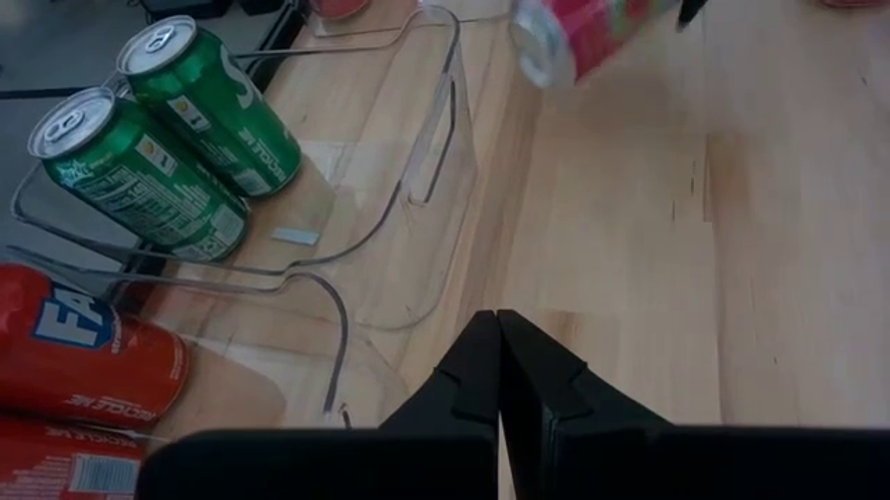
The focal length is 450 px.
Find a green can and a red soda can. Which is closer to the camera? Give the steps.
Green can: at (196, 90), depth ~ 27.5 cm
Red soda can: at (66, 463), depth ~ 22.4 cm
Comparison: 22.4 < 27.5
Closer: red soda can
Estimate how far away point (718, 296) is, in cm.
23.9
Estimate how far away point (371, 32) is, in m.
0.45
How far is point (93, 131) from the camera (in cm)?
23.4
